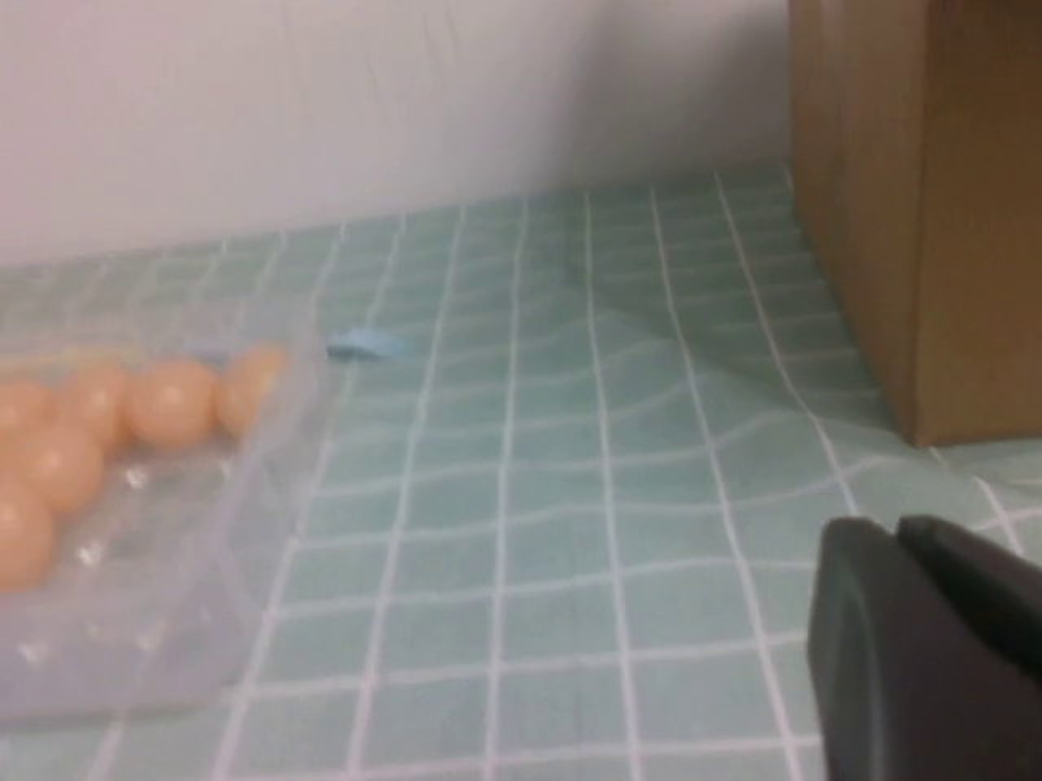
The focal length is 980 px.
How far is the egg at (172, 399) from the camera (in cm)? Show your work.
Actual size ≈ 4.8 cm
Edges: (172, 360), (172, 449)
Size in the image = 449 - 360 = 89 px
Distance from the camera = focal length × actual size / size in the image = 980 × 4.8 / 89 = 52.9 cm
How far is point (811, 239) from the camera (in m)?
0.597
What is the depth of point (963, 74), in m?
0.339
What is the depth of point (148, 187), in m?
0.792
